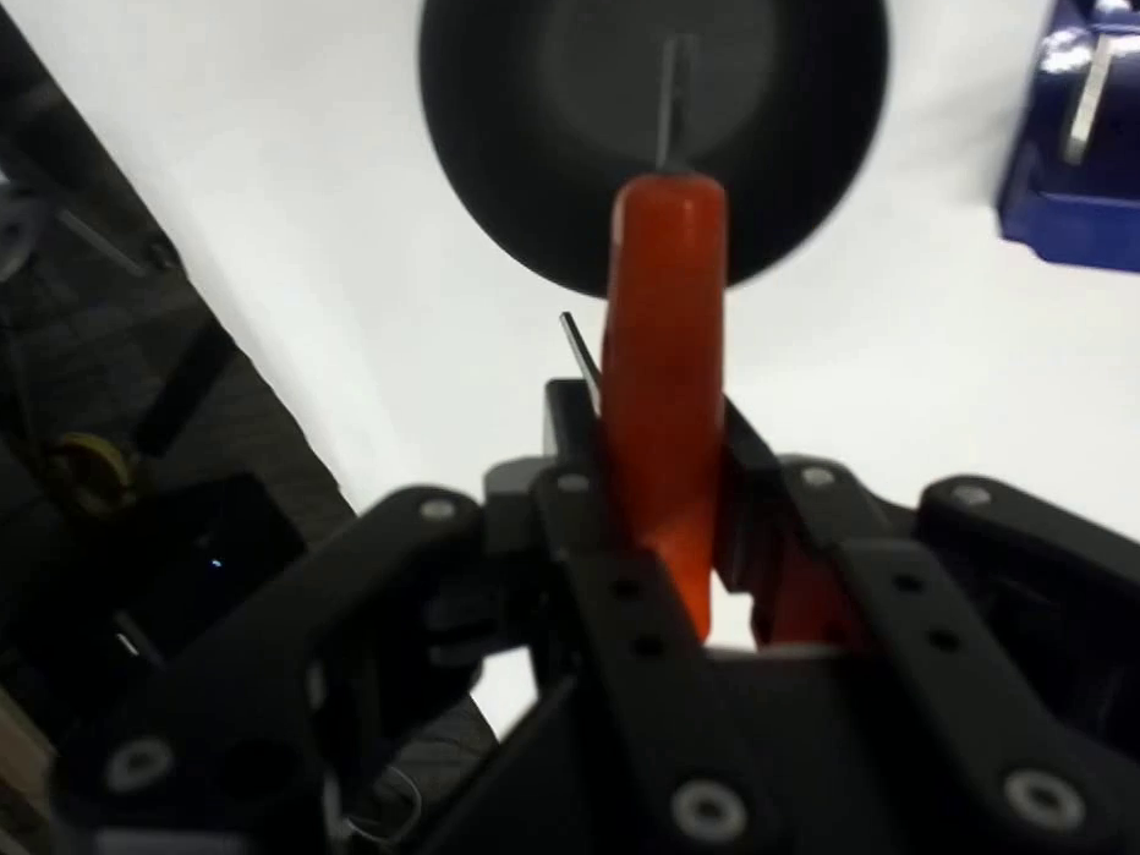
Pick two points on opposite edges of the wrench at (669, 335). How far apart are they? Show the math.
Actual size ≈ 1.9 cm
Edge pixels: (604, 334), (722, 337)
Apparent size = √((722 - 604)² + (337 - 334)²) = 118 px
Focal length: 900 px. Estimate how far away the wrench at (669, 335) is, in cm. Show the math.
Distance = focal length × actual size / apparent size = 900 × 1.9 / 118 = 14.5 cm
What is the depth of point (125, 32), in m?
0.501
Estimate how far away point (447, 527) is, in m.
0.115
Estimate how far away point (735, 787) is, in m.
0.070
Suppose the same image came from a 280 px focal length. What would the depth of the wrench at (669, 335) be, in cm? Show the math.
Distance = focal length × actual size / apparent size = 280 × 1.9 / 118 = 4.5 cm
